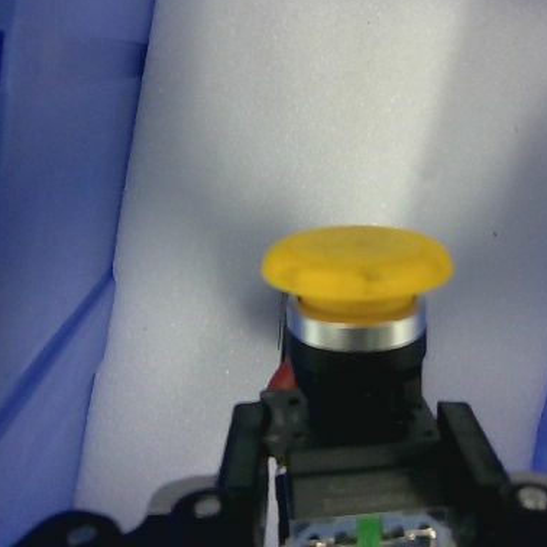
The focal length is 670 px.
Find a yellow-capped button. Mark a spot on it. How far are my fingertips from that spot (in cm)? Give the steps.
Where the fingertips would meet: at (350, 442), depth ≈ 16.0 cm
Yellow-capped button: at (361, 275), depth ≈ 15.3 cm
Forward = object depth − fingertip depth = 15.3 − 16.0 = -0.7 cm
Right of the fingertips ≈ 0.2 cm
Down from the fingertips ≈ -4.0 cm
Total distance = √(forward² + right² + down²) = √((-0.7)² + 0.2² + (-4.0)²) = 4.1 cm
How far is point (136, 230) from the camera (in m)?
0.239
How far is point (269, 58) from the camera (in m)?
0.228
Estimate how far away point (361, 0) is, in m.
0.225
